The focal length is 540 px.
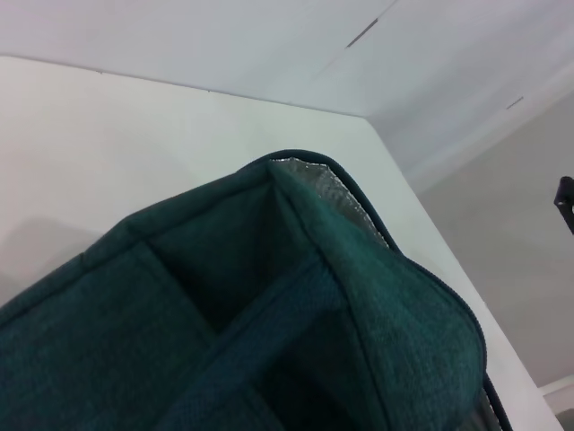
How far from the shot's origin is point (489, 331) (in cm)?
74.5

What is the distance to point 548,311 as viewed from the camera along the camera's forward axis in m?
1.239

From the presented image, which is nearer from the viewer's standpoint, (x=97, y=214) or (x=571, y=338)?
(x=97, y=214)

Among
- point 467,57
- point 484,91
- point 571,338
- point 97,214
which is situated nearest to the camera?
point 97,214

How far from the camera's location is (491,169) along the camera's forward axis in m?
1.302

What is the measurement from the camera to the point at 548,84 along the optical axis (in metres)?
1.059

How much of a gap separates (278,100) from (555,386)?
1.015m

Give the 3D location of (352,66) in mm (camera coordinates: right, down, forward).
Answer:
(81, -169, 617)

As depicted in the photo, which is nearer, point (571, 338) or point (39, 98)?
point (39, 98)

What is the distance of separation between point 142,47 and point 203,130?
0.092m

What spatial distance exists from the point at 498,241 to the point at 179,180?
105.1cm

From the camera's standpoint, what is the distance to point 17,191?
31.5 centimetres

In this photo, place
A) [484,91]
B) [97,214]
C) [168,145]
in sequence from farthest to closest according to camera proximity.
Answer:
1. [484,91]
2. [168,145]
3. [97,214]

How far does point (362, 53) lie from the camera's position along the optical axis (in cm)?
59.7

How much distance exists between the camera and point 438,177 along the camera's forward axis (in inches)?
52.08

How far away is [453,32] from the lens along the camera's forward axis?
0.654 meters

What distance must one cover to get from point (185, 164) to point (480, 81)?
596mm

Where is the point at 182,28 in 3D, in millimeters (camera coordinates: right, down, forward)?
(-76, -147, 427)

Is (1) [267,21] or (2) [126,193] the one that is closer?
(2) [126,193]

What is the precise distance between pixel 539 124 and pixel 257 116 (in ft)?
2.972

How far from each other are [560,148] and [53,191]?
118.5 centimetres

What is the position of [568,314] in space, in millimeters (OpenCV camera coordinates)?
(637, 216, 1224)

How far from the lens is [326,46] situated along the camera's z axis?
1.796 ft
